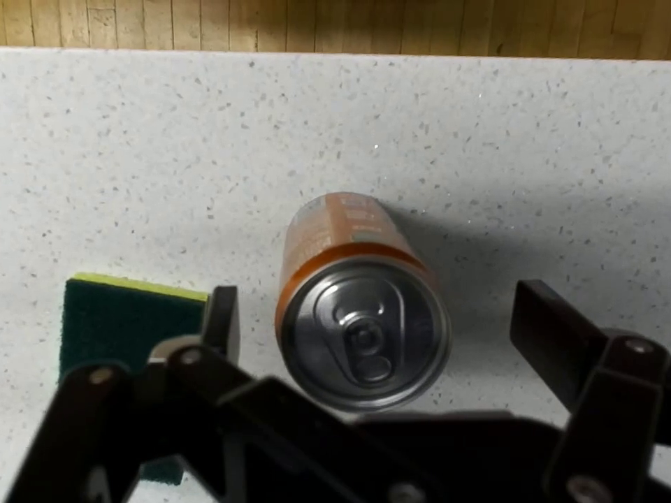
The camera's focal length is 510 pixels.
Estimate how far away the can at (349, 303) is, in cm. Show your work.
Physical size ≈ 5.3 cm
Endpoints: (275, 329), (432, 275)
Size in pixels = √((432 - 275)² + (329 - 275)²) = 166 px
Depth = focal length × physical size / size in pixels = 510 × 5.3 / 166 = 16.3 cm
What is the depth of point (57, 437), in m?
0.091
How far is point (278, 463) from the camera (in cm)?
8.5
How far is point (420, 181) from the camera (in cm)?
24.9
